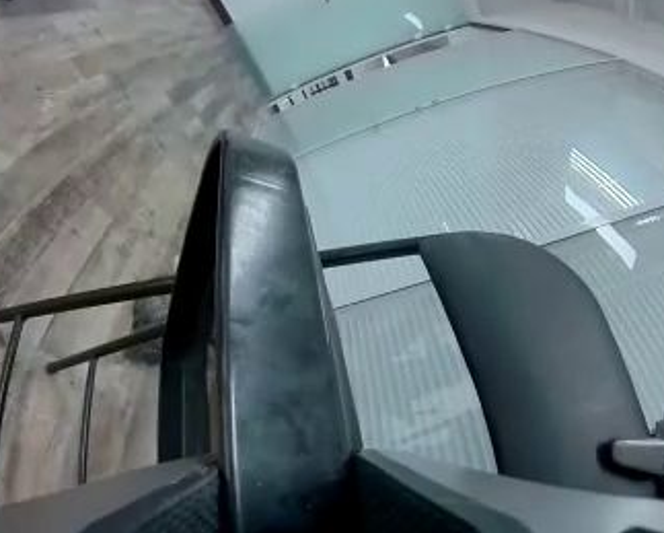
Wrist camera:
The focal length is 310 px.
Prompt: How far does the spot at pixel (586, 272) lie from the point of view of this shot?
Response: roughly 668 millimetres

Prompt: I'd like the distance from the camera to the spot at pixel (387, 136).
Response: roughly 1526 millimetres

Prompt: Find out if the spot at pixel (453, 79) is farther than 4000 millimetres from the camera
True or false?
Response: false

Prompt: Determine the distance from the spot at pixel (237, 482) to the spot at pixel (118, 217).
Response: roughly 1032 millimetres

